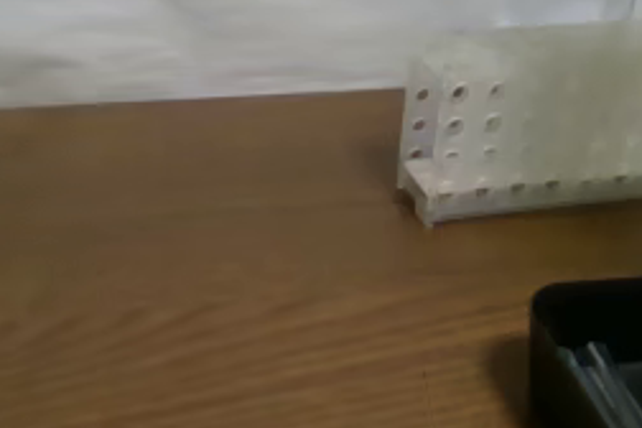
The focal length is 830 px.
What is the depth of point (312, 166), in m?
0.54
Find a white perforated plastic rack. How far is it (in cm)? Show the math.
Location: (561, 115)
Edges: (554, 26), (573, 203)
Span in pixels = sqrt((573 - 554)^2 + (203 - 26)^2) = 178 px
True span ≈ 10.4 cm
Distance from the camera = focal length * true span / span in pixels = 830 * 10.4 / 178 = 48.5 cm
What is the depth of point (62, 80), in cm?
61.5
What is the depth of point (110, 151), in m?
0.56
